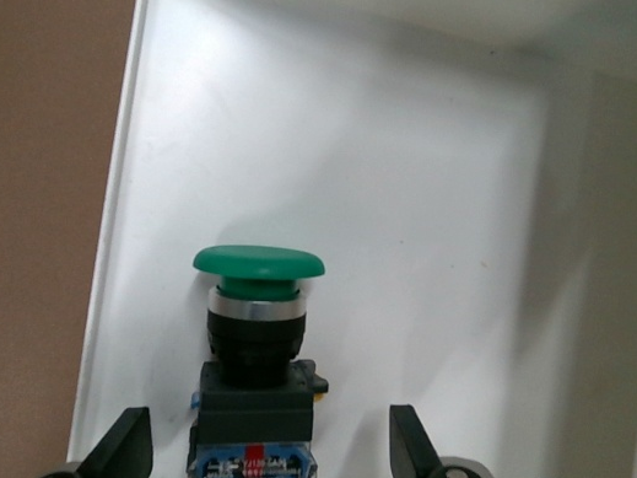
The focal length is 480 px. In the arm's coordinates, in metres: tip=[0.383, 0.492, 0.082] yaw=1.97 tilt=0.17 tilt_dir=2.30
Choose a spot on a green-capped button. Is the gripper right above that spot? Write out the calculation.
Green-capped button: at (259, 264)
Where the gripper would land: (269, 420)
Error right in the picture ≈ -0.004 m
Error up in the picture ≈ 0.057 m
Picture right, in the arm's axes = (cos(yaw), sin(yaw)) = (cos(1.97), sin(1.97)) = (-0.389, 0.921)
Picture up, in the arm's axes = (-sin(yaw), cos(yaw)) = (-0.921, -0.389)
Move = error right × picture right + error up × picture up = -0.004 × (-0.389, 0.921) + 0.057 × (-0.921, -0.389) = (-0.051, -0.026) m
New position = tip + move = (0.383, 0.492) + (-0.051, -0.026) = (0.332, 0.466) m
Length of the move = √((-0.051)² + (-0.026)²) = 0.057 m
Lined up (within 0.02 m)? 0.057 ≥ 0.02, so no
